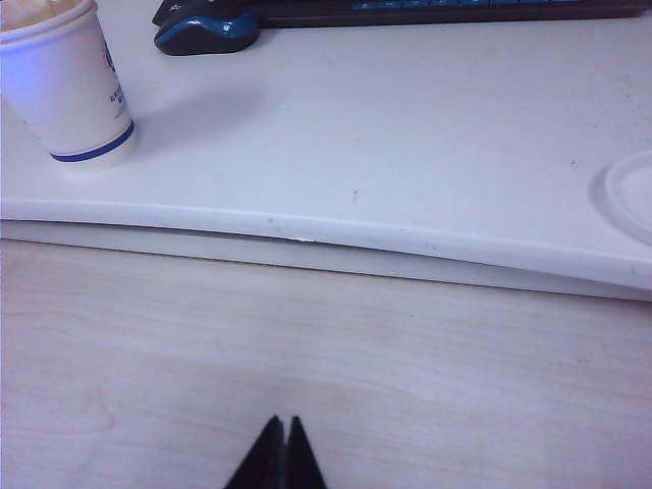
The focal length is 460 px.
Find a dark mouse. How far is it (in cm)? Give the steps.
Pixel: (209, 25)
Opposite edges: (160, 29), (259, 23)
Apparent span = √((259 - 160)² + (29 - 23)²) = 99 px
Actual span ≈ 8.8 cm
Distance = focal length · actual span / apparent span = 460 · 8.8 / 99 = 40.9 cm
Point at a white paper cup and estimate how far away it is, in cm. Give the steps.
Pixel: (59, 78)
Opposite edges: (40, 23), (85, 167)
Apparent span = √((85 - 40)² + (167 - 23)²) = 151 px
Actual span ≈ 8.6 cm
Distance = focal length · actual span / apparent span = 460 · 8.6 / 151 = 26.2 cm
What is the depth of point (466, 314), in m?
0.26
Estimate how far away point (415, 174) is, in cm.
25.4
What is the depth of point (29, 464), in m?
0.23
